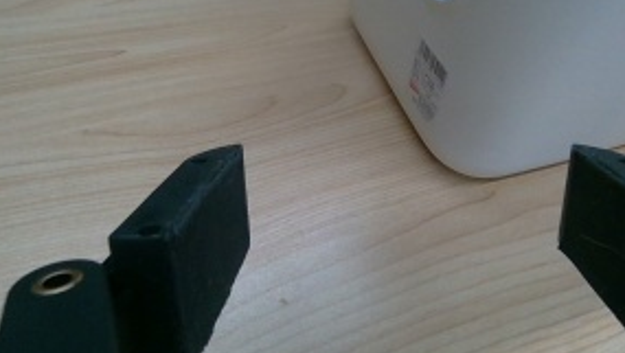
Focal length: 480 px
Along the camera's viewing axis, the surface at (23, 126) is 25.1 cm out.
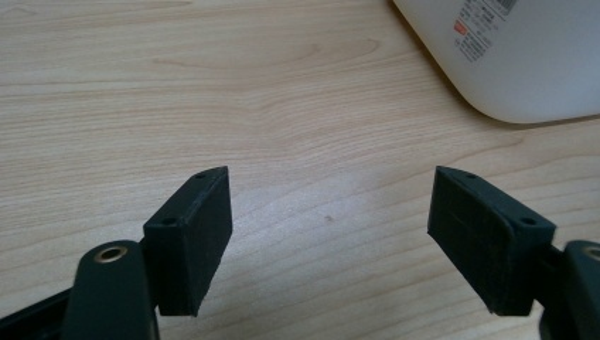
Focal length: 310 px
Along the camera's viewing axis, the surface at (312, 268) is 12.3 cm out.
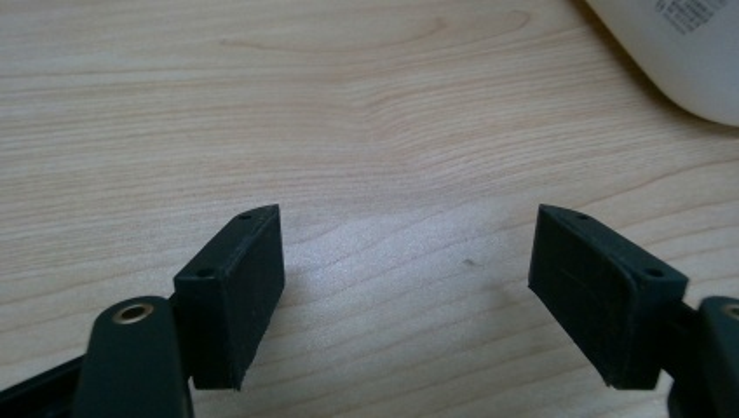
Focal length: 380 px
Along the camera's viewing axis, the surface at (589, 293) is 7.4 cm out.
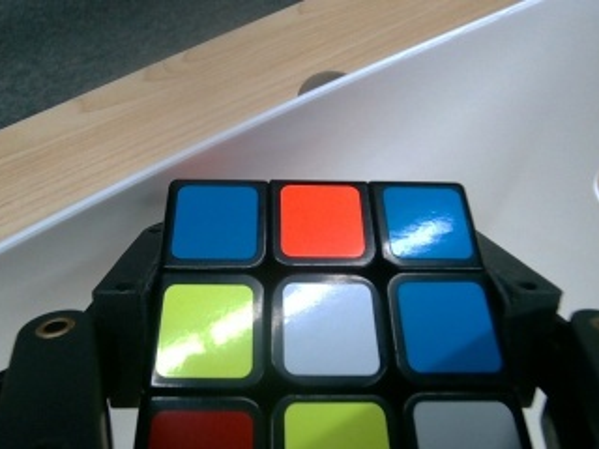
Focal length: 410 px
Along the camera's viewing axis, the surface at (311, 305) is 7.2 cm out.
